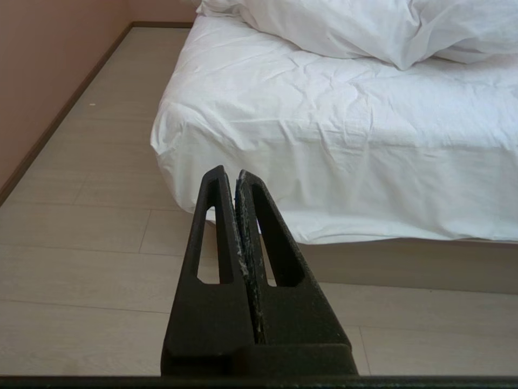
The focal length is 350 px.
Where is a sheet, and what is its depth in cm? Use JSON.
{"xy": [393, 153], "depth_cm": 63.7}
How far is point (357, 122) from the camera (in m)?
0.63
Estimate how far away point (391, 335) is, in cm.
90.6
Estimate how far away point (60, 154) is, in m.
1.47
